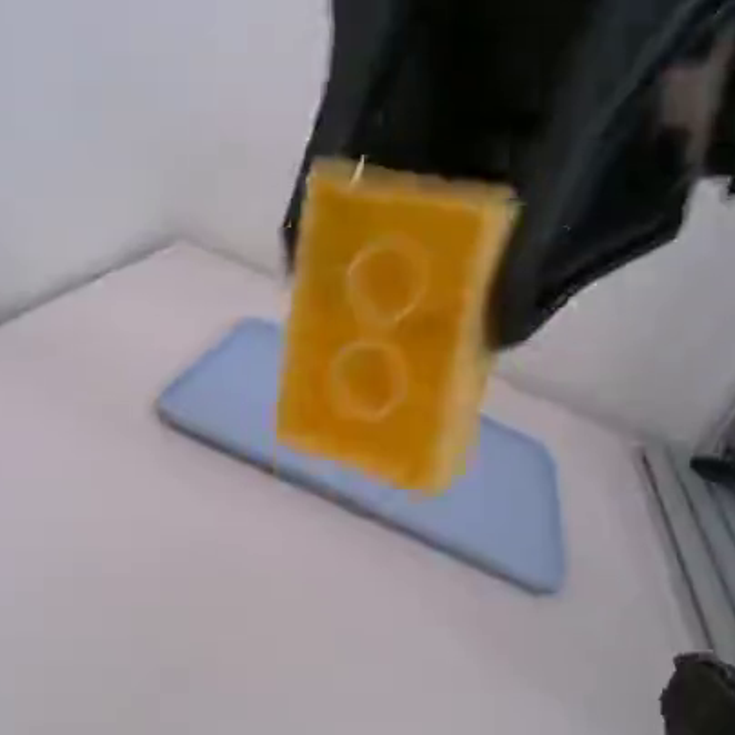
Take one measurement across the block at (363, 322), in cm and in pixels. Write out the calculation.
Physical size ≈ 3.1 cm
Endpoints: (291, 310), (487, 344)
Size in pixels = √((487 − 291)² + (344 − 310)²) = 199 px
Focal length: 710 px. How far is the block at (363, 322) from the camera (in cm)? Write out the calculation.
Depth = focal length × physical size / size in pixels = 710 × 3.1 / 199 = 11.1 cm
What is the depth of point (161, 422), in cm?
60.0
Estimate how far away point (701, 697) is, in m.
0.086
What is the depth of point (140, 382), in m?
0.640
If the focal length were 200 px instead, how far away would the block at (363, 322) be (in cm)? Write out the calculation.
Depth = focal length × physical size / size in pixels = 200 × 3.1 / 199 = 3.1 cm
